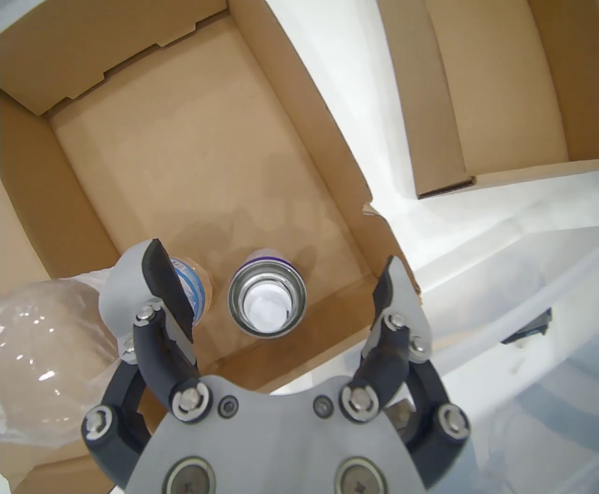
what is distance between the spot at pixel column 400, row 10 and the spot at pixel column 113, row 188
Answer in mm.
298

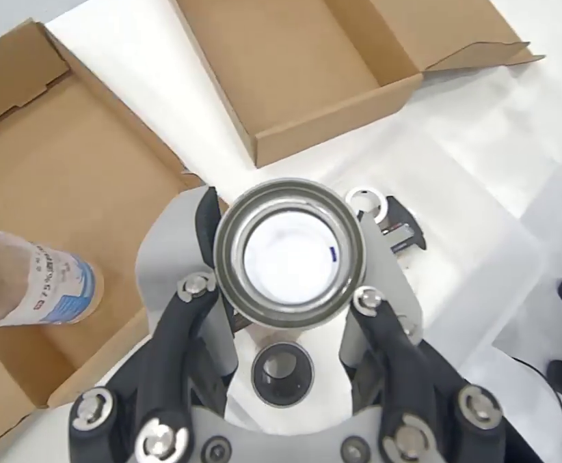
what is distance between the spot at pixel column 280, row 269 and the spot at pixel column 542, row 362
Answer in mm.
1380

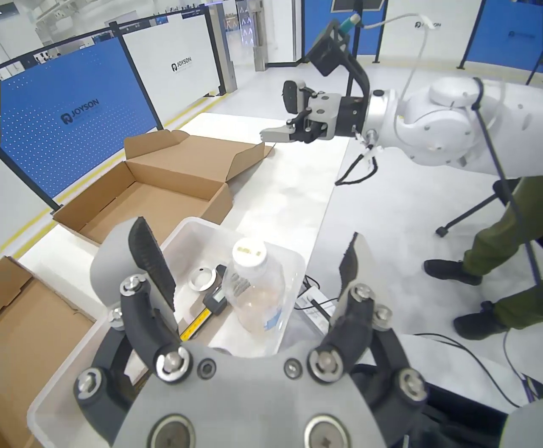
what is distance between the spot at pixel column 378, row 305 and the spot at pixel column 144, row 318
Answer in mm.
94

